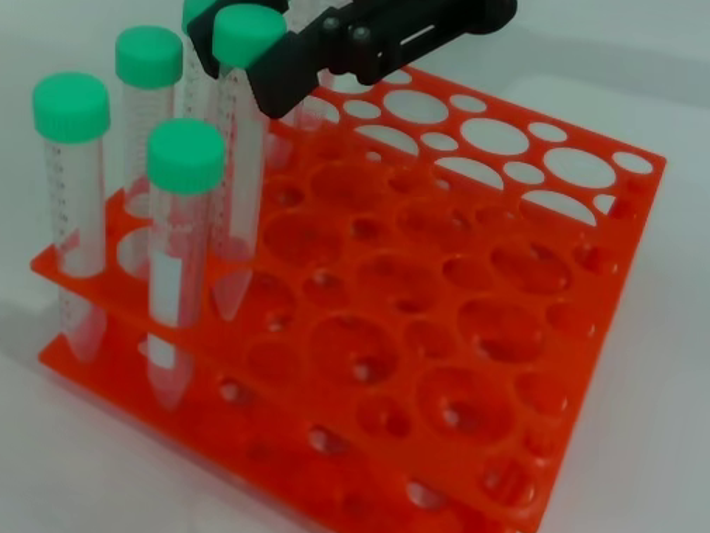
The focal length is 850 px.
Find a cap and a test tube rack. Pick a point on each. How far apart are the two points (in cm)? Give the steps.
Cap: pixel (71, 103), depth ≈ 22.8 cm
Test tube rack: pixel (392, 387), depth ≈ 24.4 cm
Offset in the image plane ≈ 11.8 cm
Depth offset = 24.4 - 22.8 = 1.6 cm
Distance = √(offset in the image plane² + depth offset²) = √(11.8² + 1.6²) = 11.9 cm
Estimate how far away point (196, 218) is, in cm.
22.9
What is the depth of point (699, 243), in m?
0.399
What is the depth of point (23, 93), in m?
0.432
